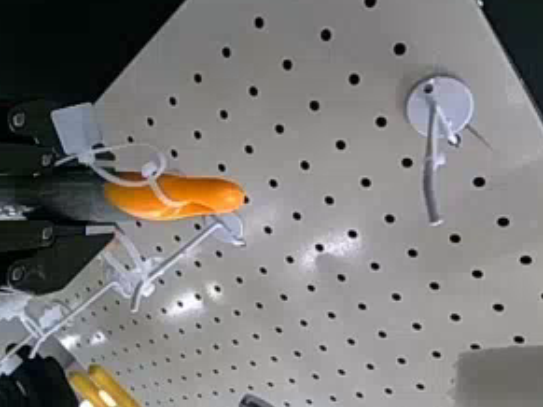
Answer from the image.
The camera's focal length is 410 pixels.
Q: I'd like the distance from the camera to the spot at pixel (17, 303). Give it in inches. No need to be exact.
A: The spot at pixel (17, 303) sits about 13 in away.
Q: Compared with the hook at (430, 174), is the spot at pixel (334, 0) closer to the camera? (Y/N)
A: N
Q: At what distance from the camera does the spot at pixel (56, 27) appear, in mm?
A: 323 mm, roughly.
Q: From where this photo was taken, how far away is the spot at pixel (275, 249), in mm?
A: Roughly 314 mm from the viewpoint.
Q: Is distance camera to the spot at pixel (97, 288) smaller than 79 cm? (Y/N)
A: Y
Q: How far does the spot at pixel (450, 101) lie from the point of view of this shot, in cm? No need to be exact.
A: Its depth is about 21 cm.
